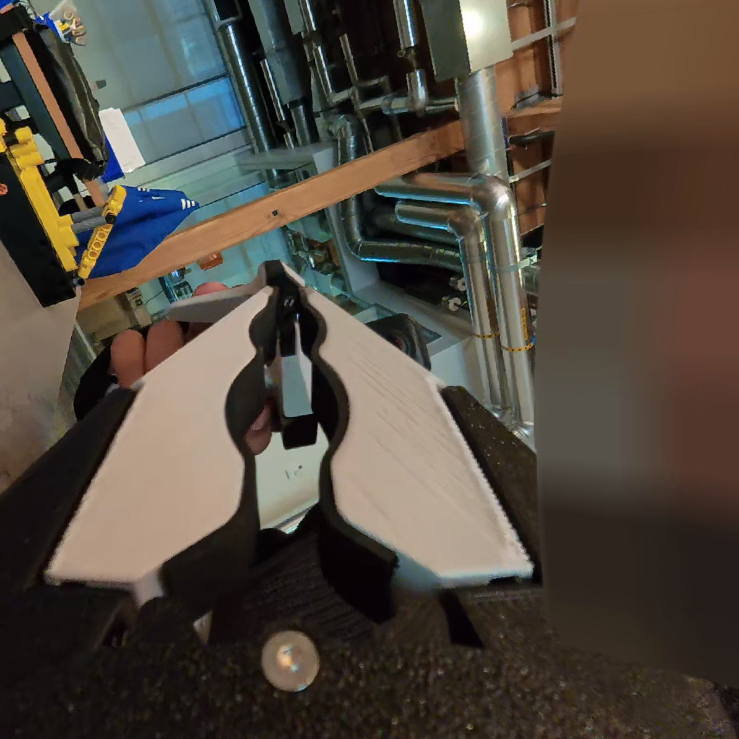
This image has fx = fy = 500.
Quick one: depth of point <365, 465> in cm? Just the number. 8.1
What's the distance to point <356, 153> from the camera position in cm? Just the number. 407.7
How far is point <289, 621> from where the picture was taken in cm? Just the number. 26.4
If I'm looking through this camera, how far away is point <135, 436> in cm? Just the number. 8.0
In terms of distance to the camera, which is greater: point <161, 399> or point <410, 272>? point <410, 272>
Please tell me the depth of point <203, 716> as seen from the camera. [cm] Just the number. 4.8
